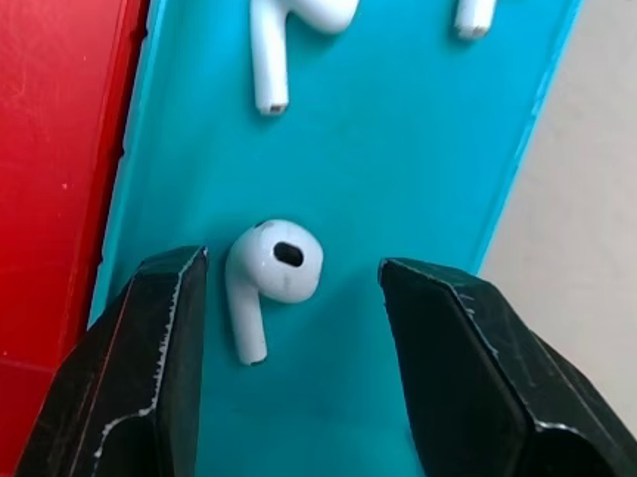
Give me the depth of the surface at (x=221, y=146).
9.8cm from the camera.

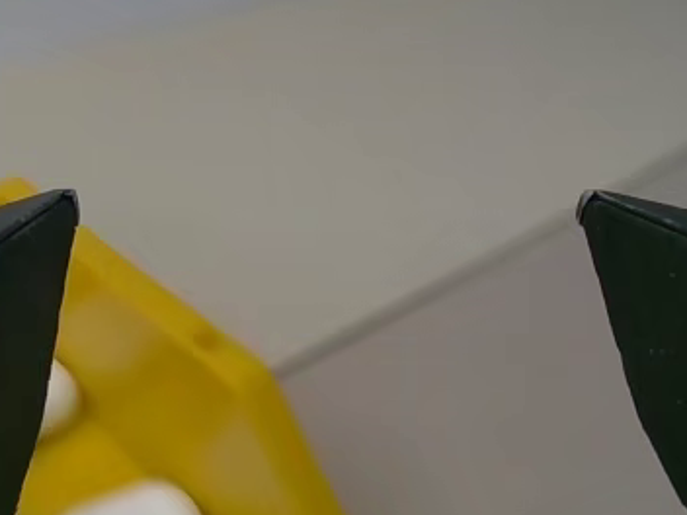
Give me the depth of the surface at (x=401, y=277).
34.0cm from the camera.

